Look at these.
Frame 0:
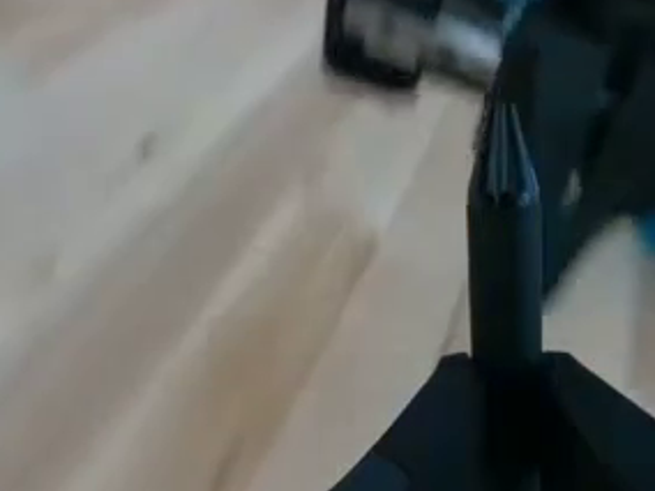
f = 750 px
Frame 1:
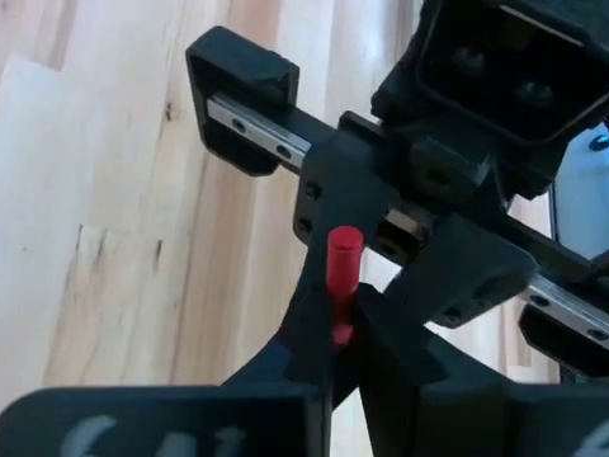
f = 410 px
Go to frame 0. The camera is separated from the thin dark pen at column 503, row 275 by 9.6 cm.
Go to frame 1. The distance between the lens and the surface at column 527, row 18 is 9.4 cm.
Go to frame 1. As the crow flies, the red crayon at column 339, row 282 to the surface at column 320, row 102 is 21.7 cm.
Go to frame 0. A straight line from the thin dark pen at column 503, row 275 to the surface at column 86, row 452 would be 16.8 cm long.
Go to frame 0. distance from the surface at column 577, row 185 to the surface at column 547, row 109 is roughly 2.3 cm
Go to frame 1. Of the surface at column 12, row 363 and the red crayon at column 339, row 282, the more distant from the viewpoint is the surface at column 12, row 363.
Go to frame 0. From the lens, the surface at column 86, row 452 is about 22.5 cm away.
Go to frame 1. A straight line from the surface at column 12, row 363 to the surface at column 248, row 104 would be 14.2 cm long.
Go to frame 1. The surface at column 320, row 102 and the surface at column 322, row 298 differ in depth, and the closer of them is the surface at column 322, row 298.
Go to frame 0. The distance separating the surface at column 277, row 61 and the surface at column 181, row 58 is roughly 5.4 cm.
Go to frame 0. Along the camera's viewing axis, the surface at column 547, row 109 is 19.7 cm out.
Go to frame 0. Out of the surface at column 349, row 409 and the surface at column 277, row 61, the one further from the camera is the surface at column 277, row 61.
